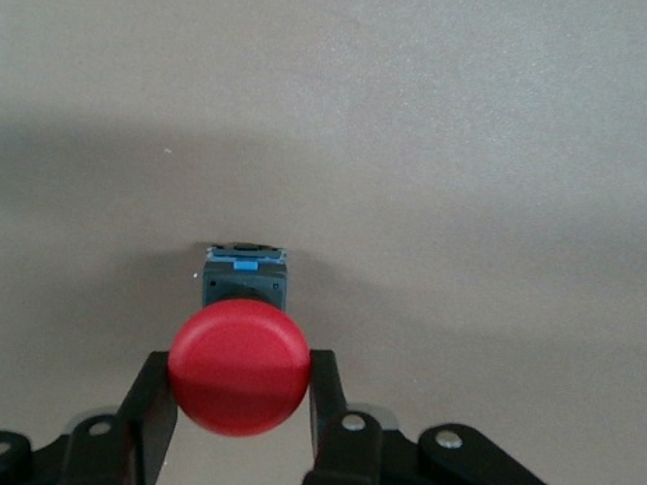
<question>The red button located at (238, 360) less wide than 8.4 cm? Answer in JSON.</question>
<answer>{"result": true}</answer>
